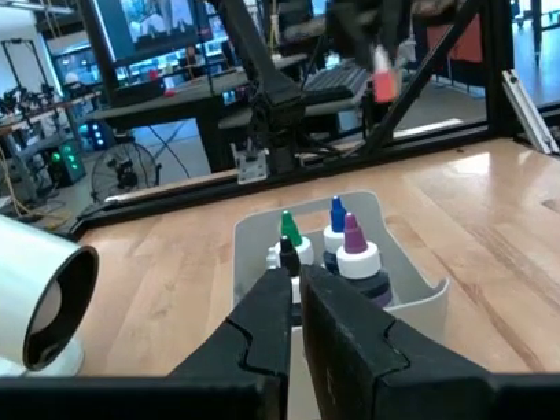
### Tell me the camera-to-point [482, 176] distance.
Depth: 0.629 m.

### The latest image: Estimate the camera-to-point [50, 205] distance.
Around 3.851 m.

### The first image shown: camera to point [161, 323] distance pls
About 0.455 m from the camera.

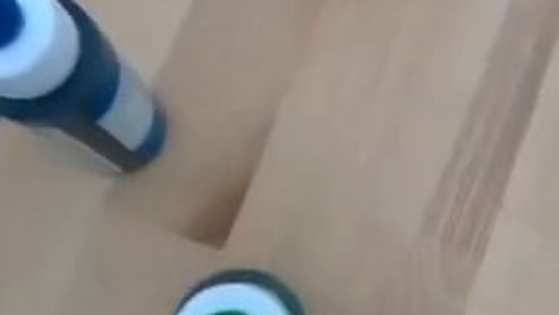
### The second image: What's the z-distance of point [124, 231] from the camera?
0.245 m.

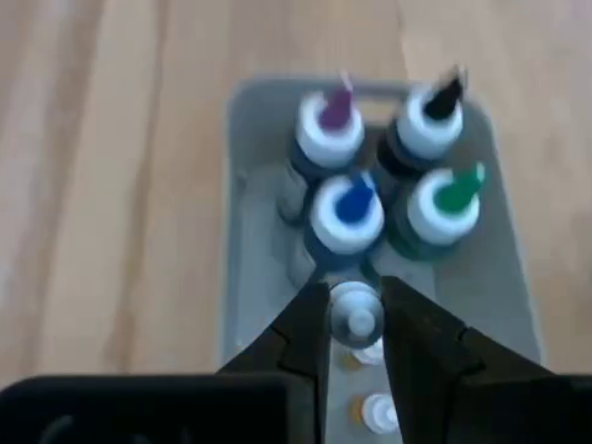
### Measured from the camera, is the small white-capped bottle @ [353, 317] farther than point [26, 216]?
No

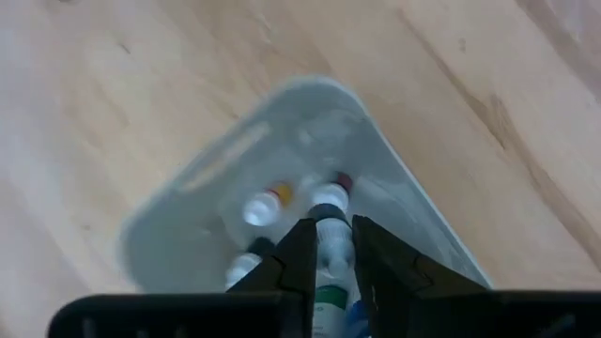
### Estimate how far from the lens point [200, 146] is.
Approximately 0.214 m.

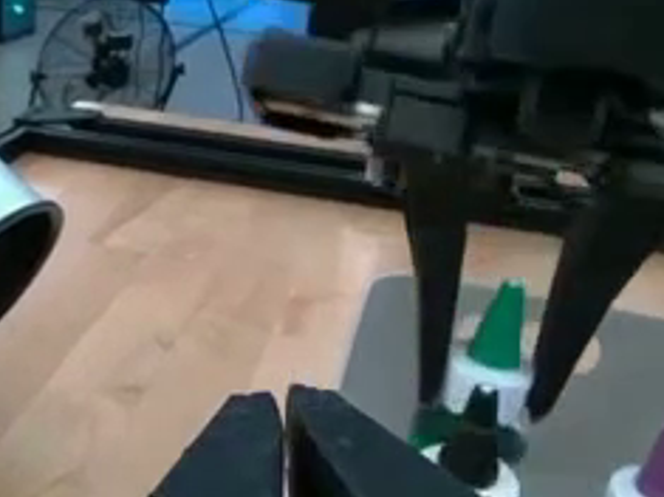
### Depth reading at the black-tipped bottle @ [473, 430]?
It's roughly 0.240 m from the lens.

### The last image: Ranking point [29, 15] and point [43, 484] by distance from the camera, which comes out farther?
It's point [29, 15].

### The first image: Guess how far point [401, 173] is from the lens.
0.706 m or so.

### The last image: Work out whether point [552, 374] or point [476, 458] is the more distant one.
It would be point [552, 374].

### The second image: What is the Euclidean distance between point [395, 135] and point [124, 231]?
I'd say 0.107 m.

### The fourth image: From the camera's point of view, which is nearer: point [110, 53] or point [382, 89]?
Closer: point [382, 89]

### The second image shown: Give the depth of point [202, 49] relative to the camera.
Roughly 0.257 m.

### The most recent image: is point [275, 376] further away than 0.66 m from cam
No

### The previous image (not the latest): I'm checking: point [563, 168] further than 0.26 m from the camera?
No

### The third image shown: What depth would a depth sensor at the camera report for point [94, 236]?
About 0.245 m from the camera.

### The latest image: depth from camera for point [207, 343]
It's roughly 0.492 m from the lens.

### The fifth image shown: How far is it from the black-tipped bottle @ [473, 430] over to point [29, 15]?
Straight line: 4.422 m.

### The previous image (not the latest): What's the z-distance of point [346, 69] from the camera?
0.182 m.

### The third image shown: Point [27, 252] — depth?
The depth is 0.237 m.

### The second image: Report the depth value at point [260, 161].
It's about 0.247 m away.

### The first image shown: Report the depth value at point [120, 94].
I'd estimate 1.272 m.

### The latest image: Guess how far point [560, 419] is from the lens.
The camera is 0.426 m from point [560, 419].

